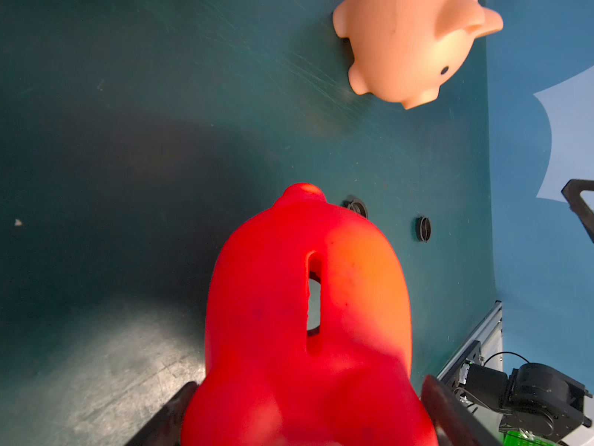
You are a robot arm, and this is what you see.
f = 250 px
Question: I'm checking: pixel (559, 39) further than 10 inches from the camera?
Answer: yes

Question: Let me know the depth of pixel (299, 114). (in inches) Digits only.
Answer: 8.3

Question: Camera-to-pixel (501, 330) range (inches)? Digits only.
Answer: 23.8

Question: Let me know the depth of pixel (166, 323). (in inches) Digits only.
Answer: 5.8

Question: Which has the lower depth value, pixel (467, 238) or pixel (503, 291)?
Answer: pixel (467, 238)

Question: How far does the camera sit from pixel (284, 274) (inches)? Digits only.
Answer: 3.4

